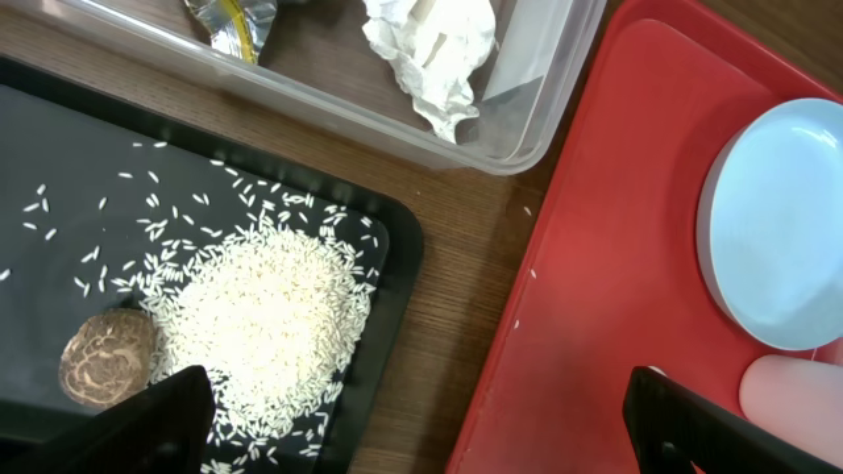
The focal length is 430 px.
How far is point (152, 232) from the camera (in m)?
0.220
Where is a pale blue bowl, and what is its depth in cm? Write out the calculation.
Pixel: (771, 202)
Edge pixels: (769, 111), (769, 345)
Apparent size = 345 - 111 = 234 px
Real size ~ 17.3 cm
Distance from the camera = focal length * real size / apparent size = 430 * 17.3 / 234 = 31.8 cm
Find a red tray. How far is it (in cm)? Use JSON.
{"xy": [613, 311], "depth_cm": 29.6}
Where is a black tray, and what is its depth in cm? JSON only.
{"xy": [36, 419], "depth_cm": 21.2}
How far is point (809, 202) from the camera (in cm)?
33.3
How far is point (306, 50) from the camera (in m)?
0.237
